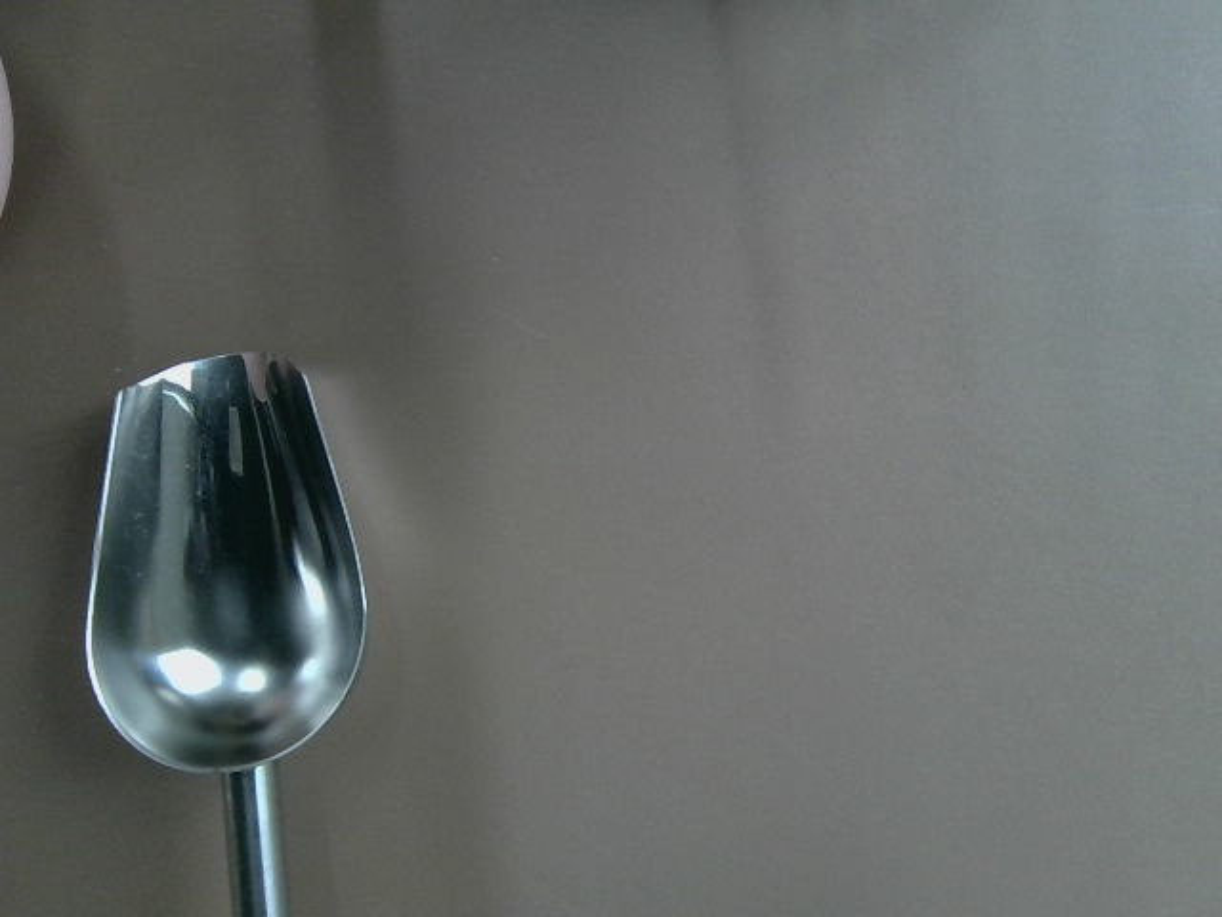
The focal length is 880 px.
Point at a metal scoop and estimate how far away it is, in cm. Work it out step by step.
Position in the image: (226, 593)
Opposite edges: (86, 635), (363, 635)
Size in the image = 363 - 86 = 277 px
Real size: about 9.3 cm
Distance = focal length * real size / size in the image = 880 * 9.3 / 277 = 29.5 cm
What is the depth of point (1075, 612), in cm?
34.0
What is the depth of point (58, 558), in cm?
33.9
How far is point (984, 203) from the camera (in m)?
0.332
